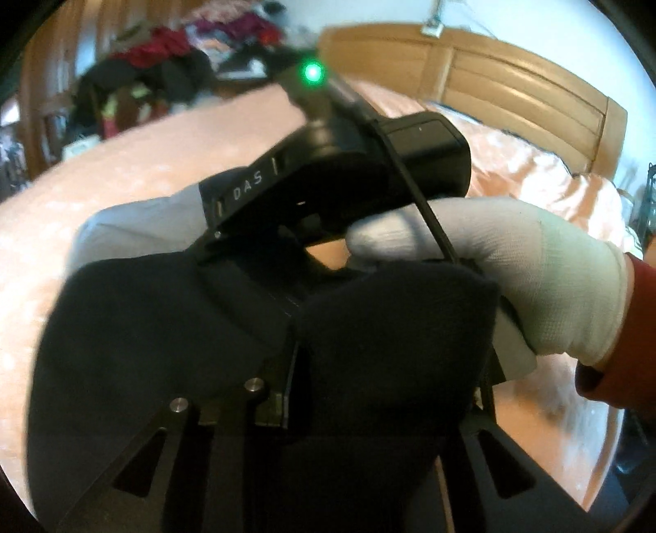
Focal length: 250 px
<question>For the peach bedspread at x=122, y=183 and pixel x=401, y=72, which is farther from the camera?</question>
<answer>I think pixel x=401, y=72.</answer>
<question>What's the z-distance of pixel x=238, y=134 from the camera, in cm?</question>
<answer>Looks like 52.1cm.</answer>
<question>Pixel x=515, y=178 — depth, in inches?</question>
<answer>Pixel x=515, y=178 sits about 15.5in away.</answer>
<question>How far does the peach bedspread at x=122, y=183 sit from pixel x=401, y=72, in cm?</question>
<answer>Roughly 103.8cm.</answer>
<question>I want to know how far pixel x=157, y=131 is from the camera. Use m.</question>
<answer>It's roughly 0.596m from the lens.</answer>
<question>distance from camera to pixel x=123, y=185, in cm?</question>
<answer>The camera is 33.6cm from pixel x=123, y=185.</answer>
